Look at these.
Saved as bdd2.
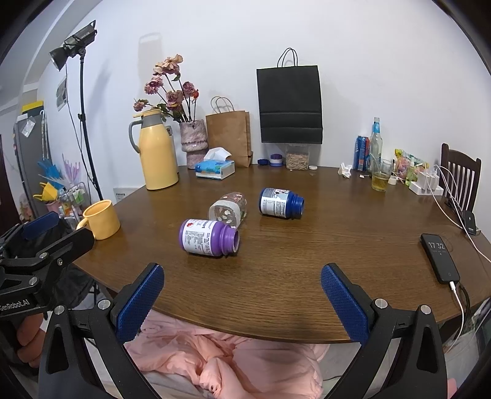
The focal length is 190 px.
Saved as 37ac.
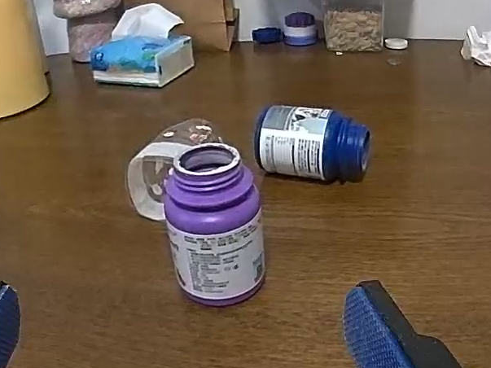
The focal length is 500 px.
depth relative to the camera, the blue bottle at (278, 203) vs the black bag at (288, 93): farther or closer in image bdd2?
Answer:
Closer.
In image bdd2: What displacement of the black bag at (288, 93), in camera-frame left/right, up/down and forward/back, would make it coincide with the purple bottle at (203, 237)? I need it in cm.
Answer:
24.3cm left; 49.2cm down; 30.9cm back.
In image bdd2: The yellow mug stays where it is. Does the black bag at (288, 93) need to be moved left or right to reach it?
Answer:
Left.
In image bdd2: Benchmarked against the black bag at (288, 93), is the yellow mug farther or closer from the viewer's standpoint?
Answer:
Closer.
